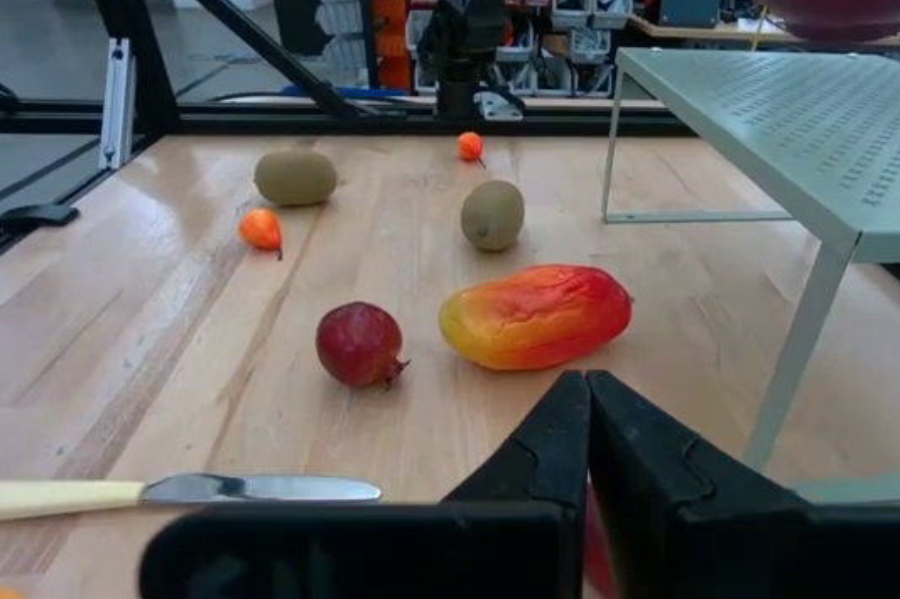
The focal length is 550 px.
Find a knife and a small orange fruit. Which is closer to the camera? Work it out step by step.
Knife: at (17, 498), depth ≈ 24.5 cm
Small orange fruit: at (259, 226), depth ≈ 44.4 cm
Depths: 24.5 < 44.4
Closer: knife
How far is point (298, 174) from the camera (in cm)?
50.2
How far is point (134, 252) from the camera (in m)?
0.45
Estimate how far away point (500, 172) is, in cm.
61.6
